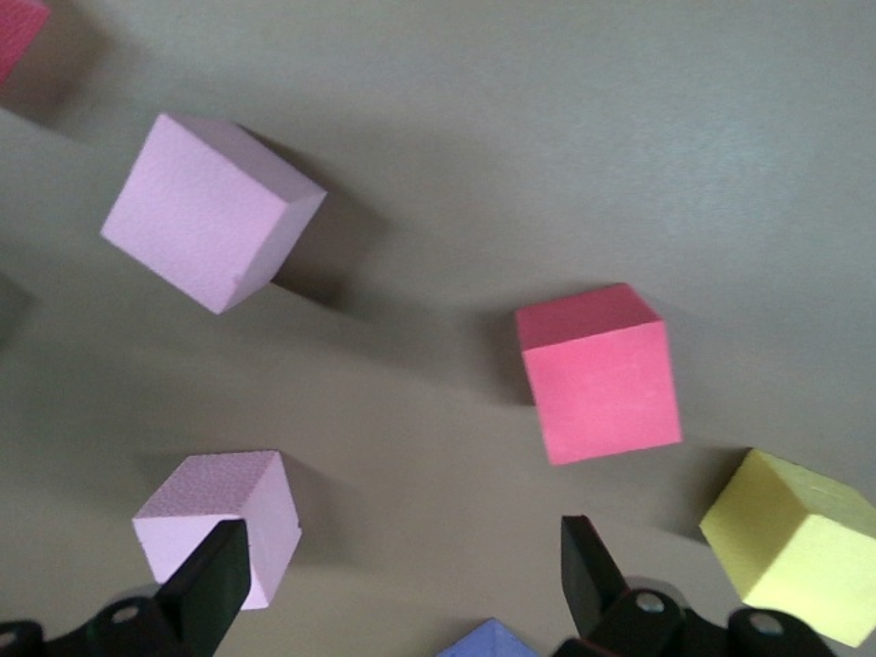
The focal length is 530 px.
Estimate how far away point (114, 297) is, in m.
0.297
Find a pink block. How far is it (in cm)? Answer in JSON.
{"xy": [594, 348], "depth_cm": 22.3}
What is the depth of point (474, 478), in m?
0.315
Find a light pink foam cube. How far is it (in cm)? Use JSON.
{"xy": [211, 489], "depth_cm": 28.8}
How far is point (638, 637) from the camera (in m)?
0.094
